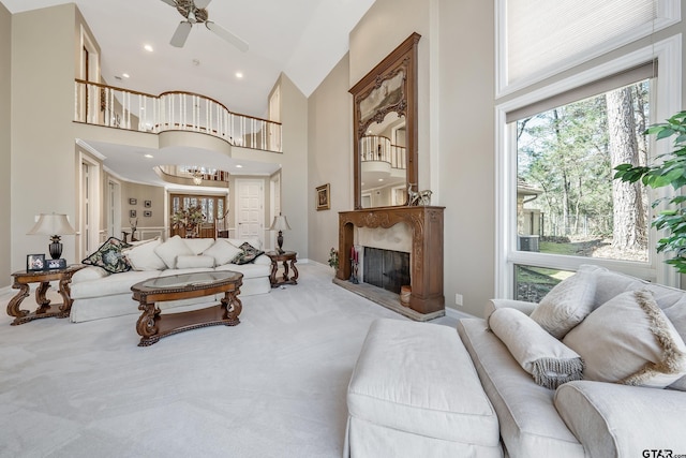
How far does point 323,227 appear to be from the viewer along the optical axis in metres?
5.95

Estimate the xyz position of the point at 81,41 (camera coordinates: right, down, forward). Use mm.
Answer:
(-4771, -3429, 4637)

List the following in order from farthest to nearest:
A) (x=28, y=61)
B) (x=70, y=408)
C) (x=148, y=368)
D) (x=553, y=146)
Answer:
(x=28, y=61) → (x=553, y=146) → (x=148, y=368) → (x=70, y=408)

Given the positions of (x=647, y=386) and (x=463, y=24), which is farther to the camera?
(x=463, y=24)

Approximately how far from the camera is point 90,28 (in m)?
5.01

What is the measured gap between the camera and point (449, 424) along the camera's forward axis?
96cm

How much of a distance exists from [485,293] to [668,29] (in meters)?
2.27

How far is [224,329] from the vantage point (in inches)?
103

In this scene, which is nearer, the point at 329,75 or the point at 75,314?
the point at 75,314

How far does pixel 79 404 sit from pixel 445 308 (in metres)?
3.19

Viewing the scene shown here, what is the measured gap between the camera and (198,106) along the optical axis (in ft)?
17.9

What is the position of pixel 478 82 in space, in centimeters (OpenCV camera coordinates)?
(143, -155, 268)

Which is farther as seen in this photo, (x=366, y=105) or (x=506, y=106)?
(x=366, y=105)

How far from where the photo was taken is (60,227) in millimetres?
2908

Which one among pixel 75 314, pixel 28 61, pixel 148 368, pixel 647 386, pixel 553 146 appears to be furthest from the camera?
pixel 28 61

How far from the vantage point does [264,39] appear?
5449mm

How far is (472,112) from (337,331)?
2.73 metres

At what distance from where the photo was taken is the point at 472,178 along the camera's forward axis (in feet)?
8.98

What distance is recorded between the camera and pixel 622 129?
73.5 inches

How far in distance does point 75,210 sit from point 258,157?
3.43 metres

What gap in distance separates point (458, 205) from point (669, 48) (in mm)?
1724

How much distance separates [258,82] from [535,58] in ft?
21.9

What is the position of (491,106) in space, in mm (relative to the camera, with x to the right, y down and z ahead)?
(1502, -1236, 2566)
